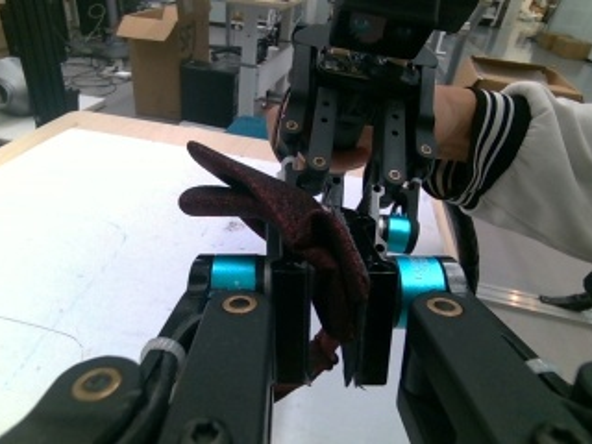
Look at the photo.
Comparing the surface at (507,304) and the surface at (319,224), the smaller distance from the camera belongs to the surface at (319,224).
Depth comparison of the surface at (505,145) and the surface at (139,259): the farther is the surface at (139,259).
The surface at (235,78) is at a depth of 200.4 cm.
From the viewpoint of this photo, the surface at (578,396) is 5.8 cm away.
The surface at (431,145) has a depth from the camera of 18.7 cm.
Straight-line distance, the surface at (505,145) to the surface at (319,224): 24.2 cm.
